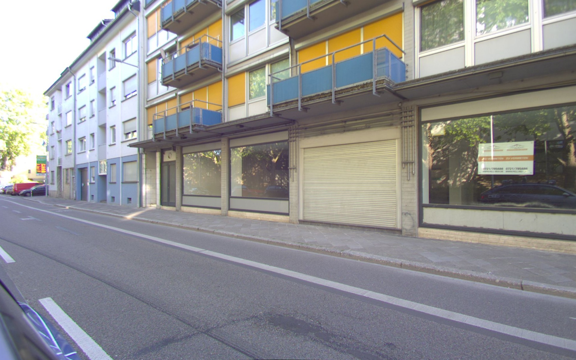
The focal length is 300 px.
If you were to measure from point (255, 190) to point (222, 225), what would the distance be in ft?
29.5

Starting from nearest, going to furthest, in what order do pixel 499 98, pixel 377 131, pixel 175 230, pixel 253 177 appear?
pixel 499 98 < pixel 377 131 < pixel 175 230 < pixel 253 177

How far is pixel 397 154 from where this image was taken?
822 centimetres

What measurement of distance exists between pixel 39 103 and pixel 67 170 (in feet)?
214

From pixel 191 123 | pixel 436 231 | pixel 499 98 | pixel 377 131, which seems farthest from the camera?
pixel 191 123

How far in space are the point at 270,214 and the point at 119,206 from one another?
581 inches

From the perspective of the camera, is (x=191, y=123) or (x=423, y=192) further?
(x=191, y=123)

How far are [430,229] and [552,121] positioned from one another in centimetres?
416

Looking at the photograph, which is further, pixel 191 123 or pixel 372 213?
pixel 191 123

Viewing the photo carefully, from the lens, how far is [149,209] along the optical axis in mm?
18208

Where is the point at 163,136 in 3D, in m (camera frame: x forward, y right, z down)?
(14.08, -5.67, -1.94)

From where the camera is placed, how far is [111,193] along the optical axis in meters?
22.4

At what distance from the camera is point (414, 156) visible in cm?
783

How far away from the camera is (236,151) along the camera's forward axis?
13469 mm

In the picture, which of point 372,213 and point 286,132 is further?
point 286,132

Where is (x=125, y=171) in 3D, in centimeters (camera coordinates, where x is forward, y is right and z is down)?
(2081, -1098, -53)

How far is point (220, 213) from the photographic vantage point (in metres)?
13.5

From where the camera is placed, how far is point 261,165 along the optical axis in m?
20.2

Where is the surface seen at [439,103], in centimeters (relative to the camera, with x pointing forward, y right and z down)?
(751, 390, -183)

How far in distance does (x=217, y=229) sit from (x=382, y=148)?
5.77 metres

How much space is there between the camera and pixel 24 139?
72966 mm

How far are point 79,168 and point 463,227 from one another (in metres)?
31.3

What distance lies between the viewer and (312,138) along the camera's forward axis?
1012cm
